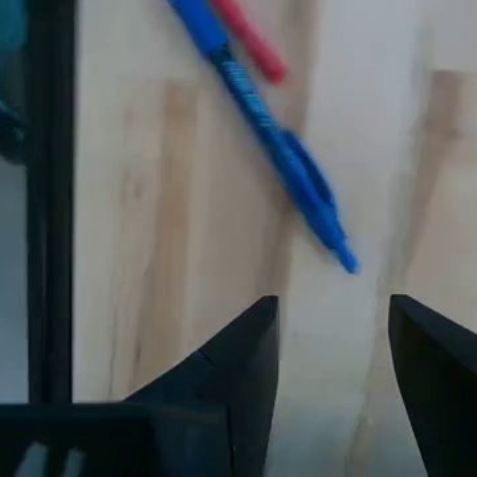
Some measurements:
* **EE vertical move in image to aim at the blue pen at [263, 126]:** up
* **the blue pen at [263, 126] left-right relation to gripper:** left
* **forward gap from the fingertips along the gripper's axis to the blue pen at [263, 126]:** 7.1 centimeters
